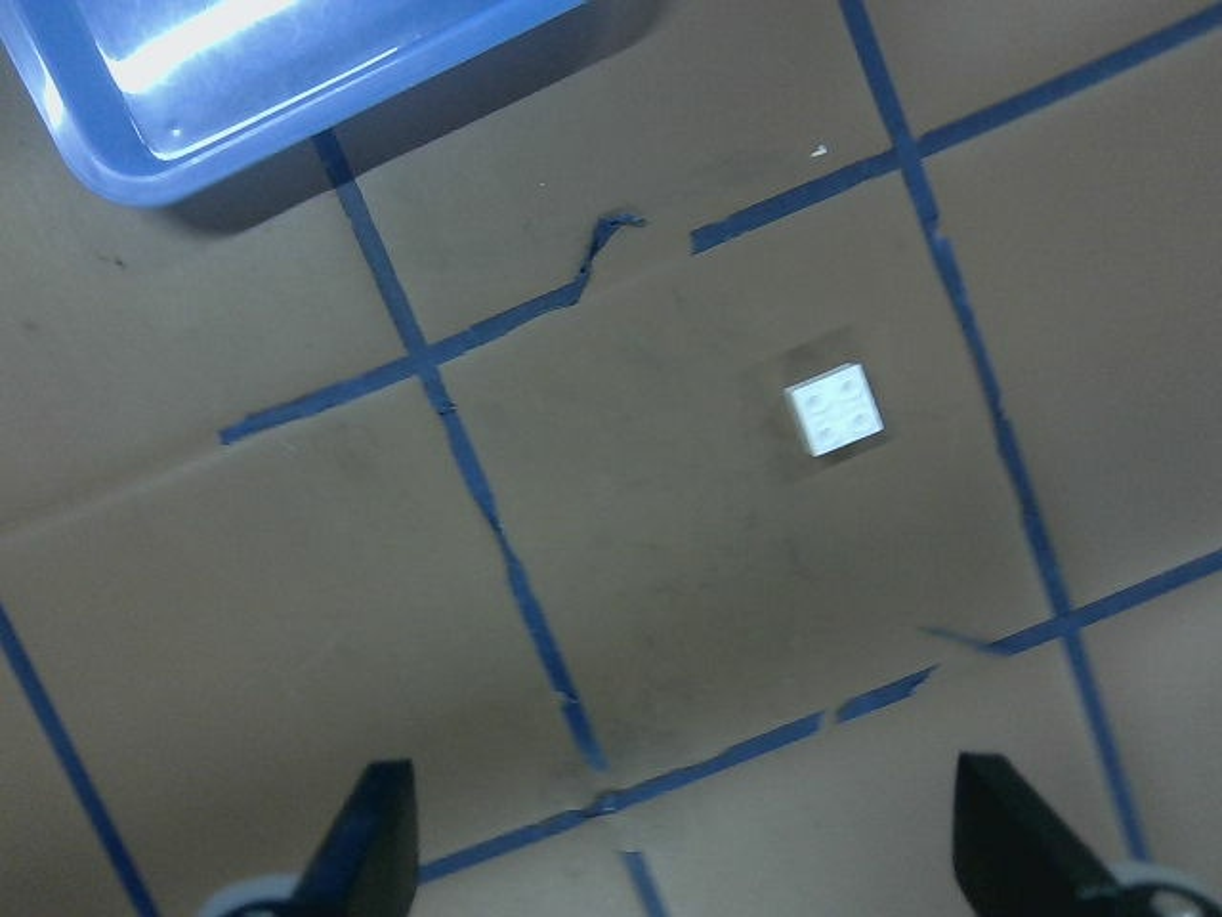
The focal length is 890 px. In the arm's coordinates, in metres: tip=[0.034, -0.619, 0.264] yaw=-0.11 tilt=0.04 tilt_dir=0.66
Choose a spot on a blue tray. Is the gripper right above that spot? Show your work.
Blue tray: at (163, 96)
Spot straight below the gripper: (627, 533)
Gap right in the picture ~ -0.203 m
Gap up in the picture ~ 0.203 m
Picture right, in the arm's axes = (cos(yaw), sin(yaw)) = (cos(-0.11), sin(-0.11)) = (0.994, -0.110)
Picture up, in the arm's axes = (-sin(yaw), cos(yaw)) = (0.110, 0.994)
Move = gap right * picture right + gap up * picture up = -0.203 * (0.994, -0.110) + 0.203 * (0.110, 0.994) = (-0.179, 0.224) m
New position = tip + move = (0.034, -0.619) + (-0.179, 0.224) = (-0.145, -0.395) m
Distance to move = sqrt((-0.179)**2 + 0.224**2) = 0.287 m
Lined up (within 0.02 m)? 0.287 >= 0.02, so no
